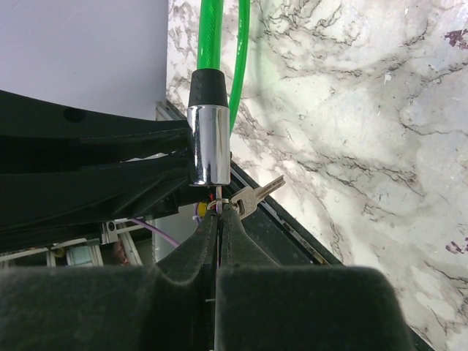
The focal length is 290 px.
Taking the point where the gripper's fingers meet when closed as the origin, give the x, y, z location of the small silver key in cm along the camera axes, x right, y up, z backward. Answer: (1.1, 0.7, -1.2)
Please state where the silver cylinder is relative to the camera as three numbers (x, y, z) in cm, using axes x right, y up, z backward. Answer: (-1.3, 2.7, -13.7)
